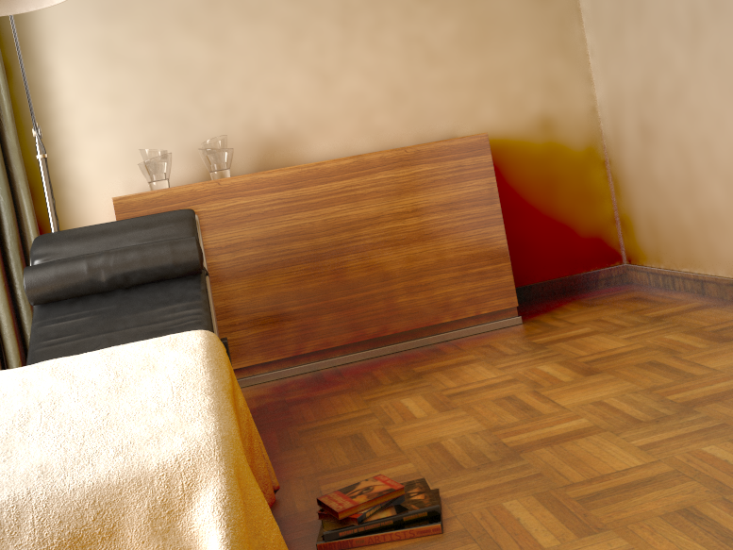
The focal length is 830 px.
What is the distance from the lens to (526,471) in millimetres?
2143

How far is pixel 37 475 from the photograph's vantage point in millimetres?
1547

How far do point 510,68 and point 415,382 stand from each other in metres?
1.87

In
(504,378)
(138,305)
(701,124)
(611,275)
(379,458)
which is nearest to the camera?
(379,458)

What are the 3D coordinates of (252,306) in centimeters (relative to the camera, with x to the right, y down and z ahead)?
(-49, 13, 363)

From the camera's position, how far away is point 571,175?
4322mm

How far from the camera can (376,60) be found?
4081 millimetres

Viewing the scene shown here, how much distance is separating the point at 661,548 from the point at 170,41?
3.15 metres

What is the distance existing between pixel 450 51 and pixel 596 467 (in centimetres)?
262

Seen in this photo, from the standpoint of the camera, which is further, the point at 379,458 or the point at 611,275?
the point at 611,275

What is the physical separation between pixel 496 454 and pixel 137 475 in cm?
108

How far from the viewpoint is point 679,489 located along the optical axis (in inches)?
73.9

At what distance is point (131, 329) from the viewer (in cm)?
270

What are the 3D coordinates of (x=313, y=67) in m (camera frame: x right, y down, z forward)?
(-0.26, -1.02, 4.03)

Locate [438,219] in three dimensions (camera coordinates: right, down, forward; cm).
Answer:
(32, -25, 375)

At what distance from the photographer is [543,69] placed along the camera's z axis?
167 inches

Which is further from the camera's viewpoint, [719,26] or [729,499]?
[719,26]

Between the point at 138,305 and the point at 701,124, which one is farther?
the point at 701,124

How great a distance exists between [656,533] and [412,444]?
3.00ft

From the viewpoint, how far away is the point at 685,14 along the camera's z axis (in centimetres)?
339

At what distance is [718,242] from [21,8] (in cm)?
285

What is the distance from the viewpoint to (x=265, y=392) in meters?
3.49

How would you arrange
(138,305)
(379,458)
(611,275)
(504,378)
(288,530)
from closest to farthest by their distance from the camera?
(288,530) → (379,458) → (138,305) → (504,378) → (611,275)
